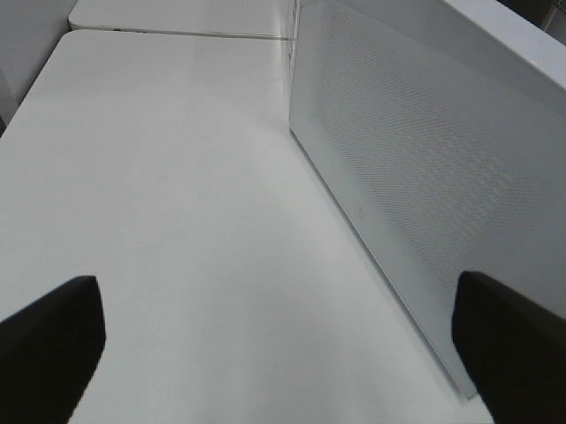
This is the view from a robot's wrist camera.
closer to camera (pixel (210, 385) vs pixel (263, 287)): pixel (210, 385)
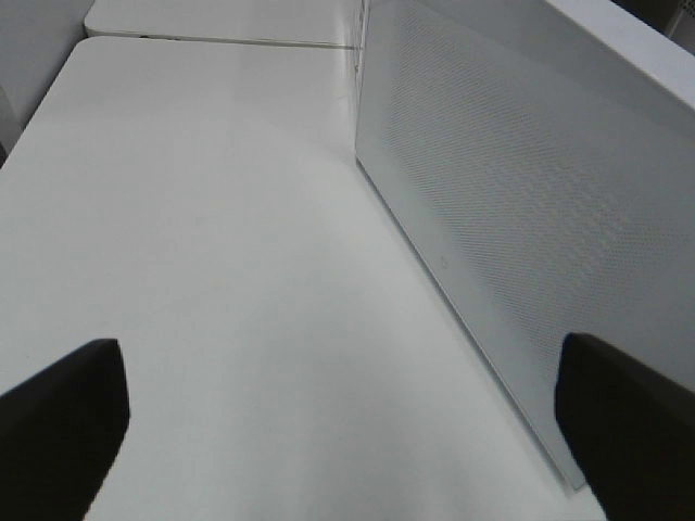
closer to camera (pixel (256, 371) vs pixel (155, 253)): pixel (256, 371)
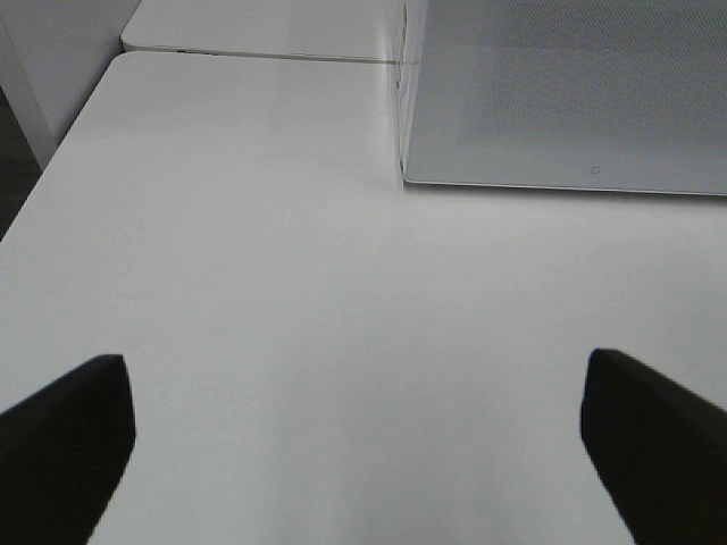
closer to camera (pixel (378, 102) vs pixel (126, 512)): pixel (126, 512)
